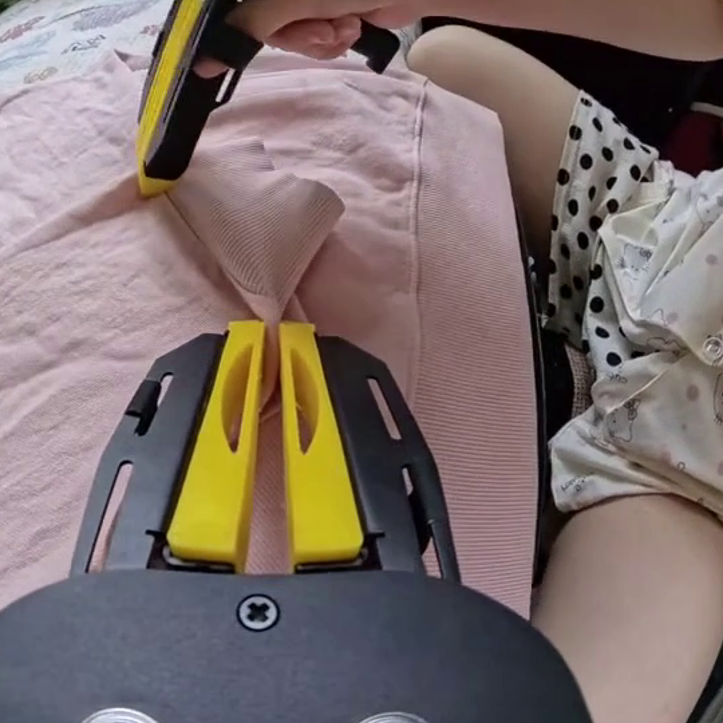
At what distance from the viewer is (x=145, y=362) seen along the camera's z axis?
19.6 centimetres

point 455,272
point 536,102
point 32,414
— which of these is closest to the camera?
point 32,414

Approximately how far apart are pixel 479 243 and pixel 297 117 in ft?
0.614

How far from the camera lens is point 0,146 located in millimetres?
228

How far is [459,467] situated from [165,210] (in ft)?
0.841

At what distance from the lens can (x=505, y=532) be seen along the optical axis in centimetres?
20.6

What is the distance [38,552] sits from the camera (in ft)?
0.486

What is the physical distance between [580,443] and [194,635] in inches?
16.69

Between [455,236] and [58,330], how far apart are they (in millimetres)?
284

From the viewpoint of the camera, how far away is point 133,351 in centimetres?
19.6

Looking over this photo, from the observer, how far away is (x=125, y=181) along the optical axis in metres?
0.227

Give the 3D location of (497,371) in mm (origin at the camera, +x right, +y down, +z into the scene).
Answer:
(86, 7, 235)

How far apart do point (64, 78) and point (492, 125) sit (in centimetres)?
51.3

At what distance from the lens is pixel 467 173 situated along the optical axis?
29.1cm

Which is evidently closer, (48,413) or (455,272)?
(48,413)

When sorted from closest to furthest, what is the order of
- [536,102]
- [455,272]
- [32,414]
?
[32,414] → [455,272] → [536,102]

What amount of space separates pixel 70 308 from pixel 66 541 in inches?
5.88

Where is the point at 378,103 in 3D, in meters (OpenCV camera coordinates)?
(0.027, -0.235, 0.301)

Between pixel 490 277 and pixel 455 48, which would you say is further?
pixel 455 48

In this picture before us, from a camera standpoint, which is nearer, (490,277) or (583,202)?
(490,277)

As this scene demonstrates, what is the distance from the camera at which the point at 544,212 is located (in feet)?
1.457

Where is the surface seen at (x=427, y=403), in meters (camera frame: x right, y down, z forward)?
(0.039, 0.024, 0.220)

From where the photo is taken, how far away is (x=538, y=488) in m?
0.215
